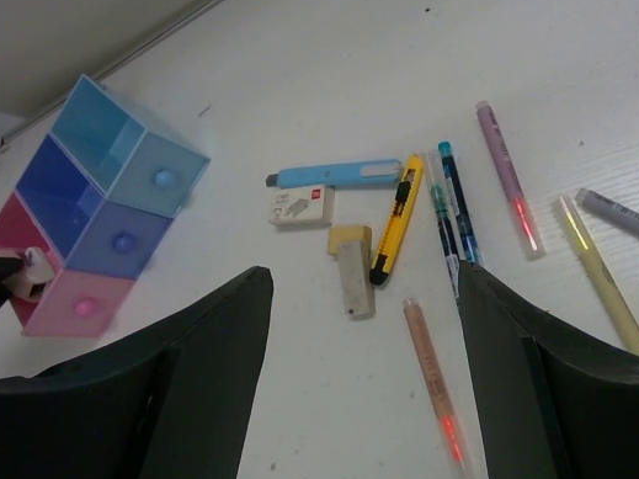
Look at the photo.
Does the width of the white eraser at (296,205) fall short of 5.3 centimetres?
(A) Yes
(B) No
(A)

Tell me the move, in the camera's own directions (left/right, up/down, forward/back), that brings the yellow cutter at (388,248) to where the white eraser at (296,205) is.
(A) right by 8 centimetres, up by 3 centimetres, forward by 4 centimetres
(B) left by 8 centimetres, up by 3 centimetres, forward by 4 centimetres
(C) right by 8 centimetres, down by 3 centimetres, forward by 4 centimetres
(D) left by 8 centimetres, down by 3 centimetres, forward by 4 centimetres
(B)

where is the yellow cutter at (388,248) relative to the beige eraser at (352,232) in camera left/right, up/down, forward/back terms?
(A) left by 3 centimetres, down by 1 centimetre, back by 1 centimetre
(B) right by 3 centimetres, down by 1 centimetre, back by 1 centimetre
(B)

